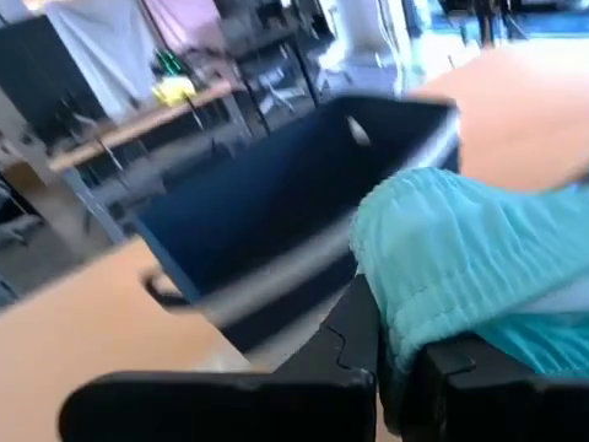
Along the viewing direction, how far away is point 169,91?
Depth: 279.7 centimeters.
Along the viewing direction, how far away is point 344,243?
Depth: 39.2 centimeters.
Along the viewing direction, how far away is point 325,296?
Depth: 41.3 centimeters.
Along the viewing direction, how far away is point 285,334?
Depth: 41.0 centimeters.
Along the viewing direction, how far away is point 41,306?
Depth: 104.7 centimeters.
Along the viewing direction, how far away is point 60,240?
Depth: 373.3 centimeters.
